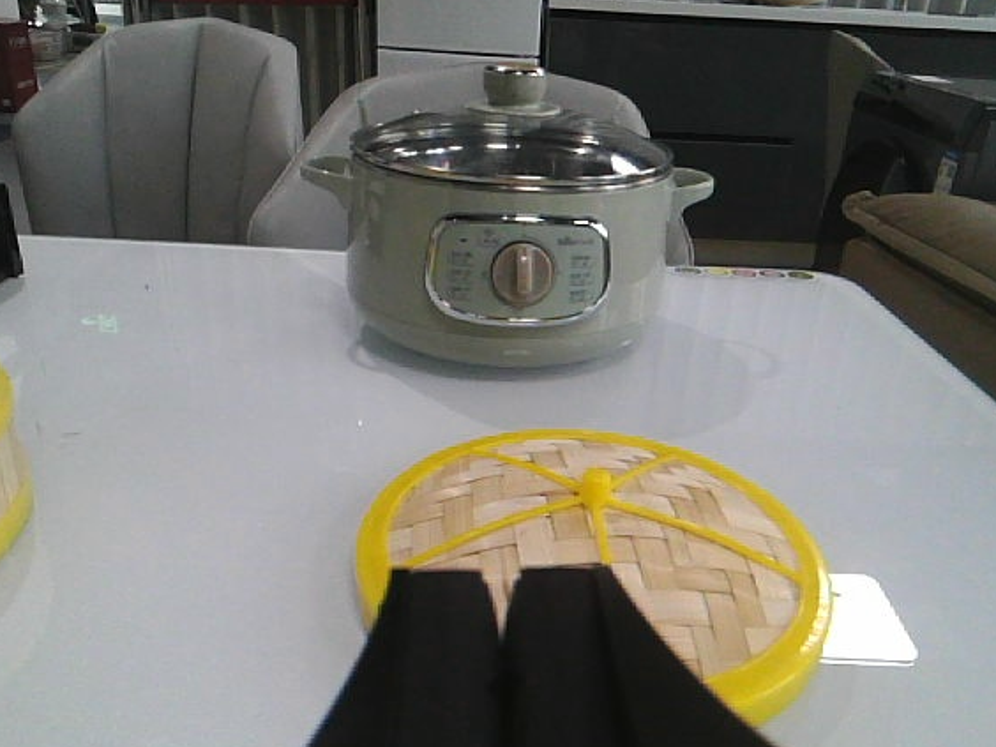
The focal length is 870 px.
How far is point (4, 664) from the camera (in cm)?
35.3
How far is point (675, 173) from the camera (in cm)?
68.0
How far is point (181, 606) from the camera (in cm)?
39.0
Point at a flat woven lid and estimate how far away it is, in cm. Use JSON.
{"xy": [640, 525], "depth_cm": 39.5}
